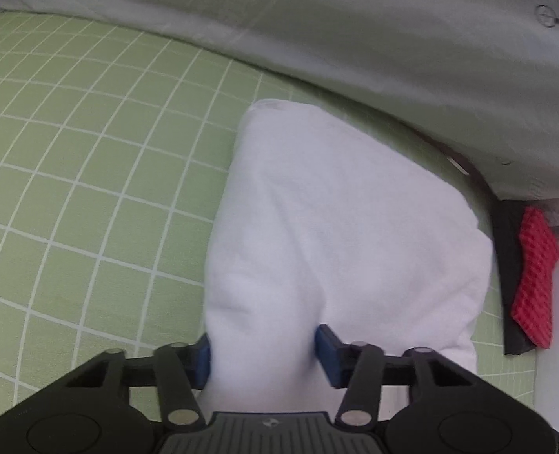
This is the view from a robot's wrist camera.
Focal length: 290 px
Work out how far the point at (466, 302) is from the camera's viewpoint. Use centimetres. Number only. Answer: 18.3
Estimate how far from the lens the point at (235, 393) is. Use centimetres. Number only. Answer: 10.2
When you look at this picture and think about how far things are from the camera, which would you say is nearer, the point at (446, 160) or the point at (198, 364)? Answer: point at (198, 364)
Now find how far the point at (264, 82) is from the point at (198, 364). Use centimetres. Number only. Answer: 29.1
